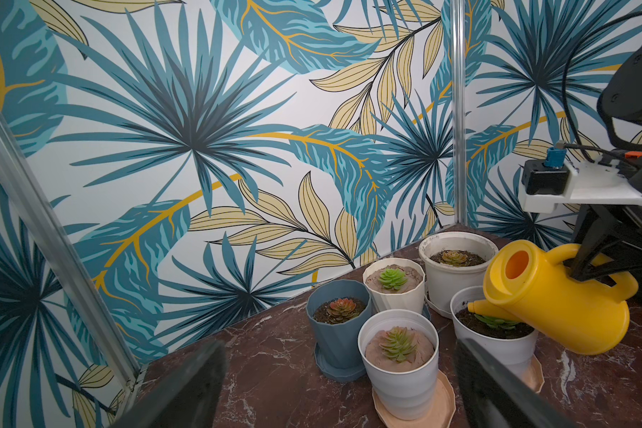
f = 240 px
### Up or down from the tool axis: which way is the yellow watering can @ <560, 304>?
Move the gripper down.

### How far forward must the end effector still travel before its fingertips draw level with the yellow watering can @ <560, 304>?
Roughly 14.8 cm ahead of the tips.

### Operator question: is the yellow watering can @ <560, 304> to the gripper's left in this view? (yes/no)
no

